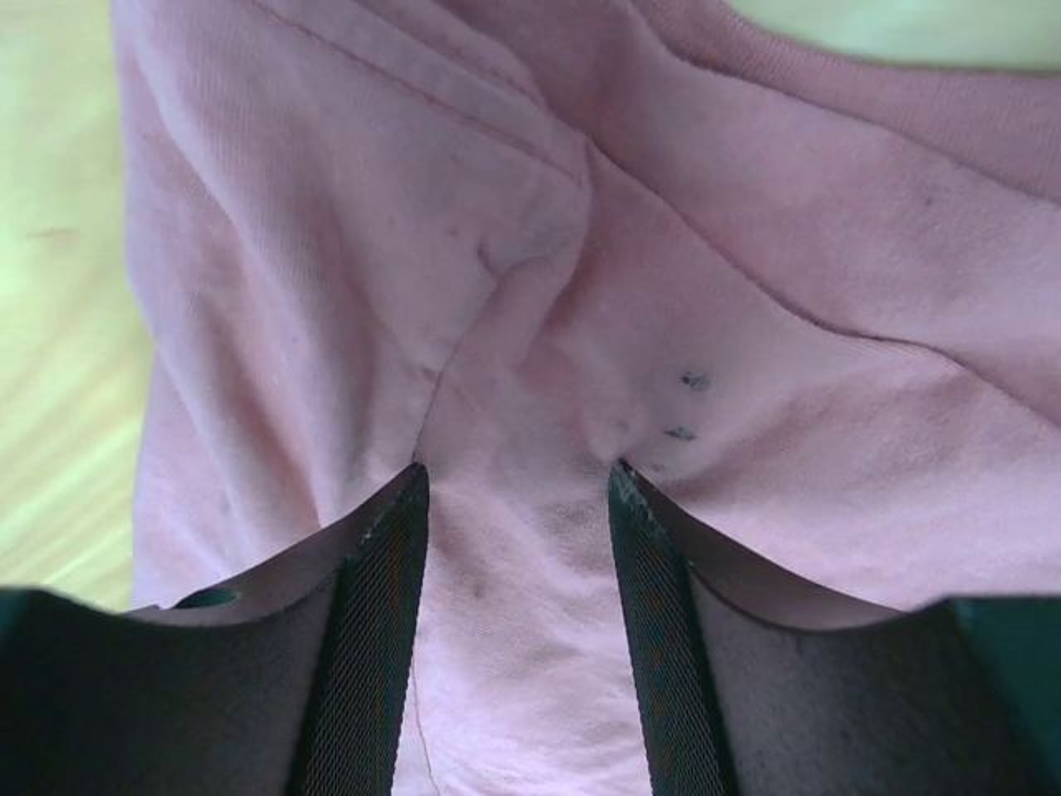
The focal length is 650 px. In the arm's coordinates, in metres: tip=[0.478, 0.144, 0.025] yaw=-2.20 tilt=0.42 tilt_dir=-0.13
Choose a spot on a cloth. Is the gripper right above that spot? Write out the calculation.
Cloth: pixel (509, 244)
Going straight down, the gripper lands at: (518, 482)
Error right in the picture ≈ -0.001 m
Error up in the picture ≈ 0.056 m
Picture right, in the arm's axes = (cos(yaw), sin(yaw)) = (cos(-2.20), sin(-2.20)) = (-0.589, -0.808)
Picture up, in the arm's axes = (-sin(yaw), cos(yaw)) = (0.808, -0.589)
Move = error right * picture right + error up * picture up = -0.001 * (-0.589, -0.808) + 0.056 * (0.808, -0.589) = (0.046, -0.032) m
Goal = tip + move = (0.478, 0.144) + (0.046, -0.032) = (0.524, 0.112) m
Distance to move = sqrt(0.046^2 + (-0.032)^2) = 0.056 m
Lined up (within 0.02 m)? 0.056 >= 0.02, so no
